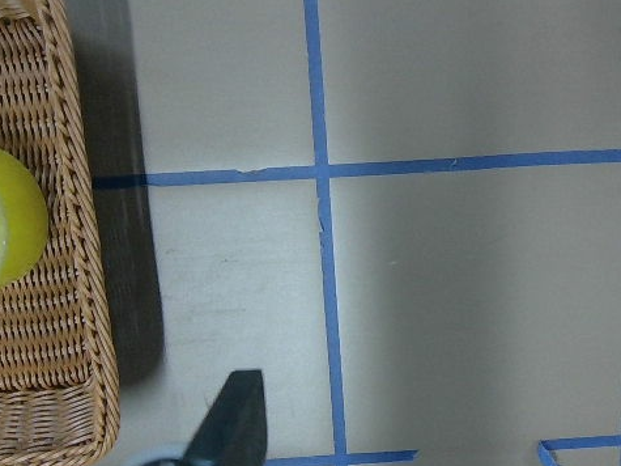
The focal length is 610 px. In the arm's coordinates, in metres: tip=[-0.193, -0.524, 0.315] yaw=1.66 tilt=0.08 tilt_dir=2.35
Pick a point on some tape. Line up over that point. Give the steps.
Tape: pixel (9, 200)
Where the gripper would land: (402, 224)
Error right in the image ≈ -0.266 m
Error up in the image ≈ 0.028 m
Image right, in the arm's axes = (cos(yaw), sin(yaw)) = (cos(1.66), sin(1.66)) = (-0.089, 0.996)
Image up, in the arm's axes = (-sin(yaw), cos(yaw)) = (-0.996, -0.089)
Move = error right × image right + error up × image up = -0.266 × (-0.089, 0.996) + 0.028 × (-0.996, -0.089) = (-0.004, -0.267) m
Target = tip + move = (-0.193, -0.524) + (-0.004, -0.267) = (-0.197, -0.791) m
Distance to move = √((-0.004)² + (-0.267)²) = 0.267 m
Lined up before moving (within 0.02 m)? 0.267 ≥ 0.02, so no
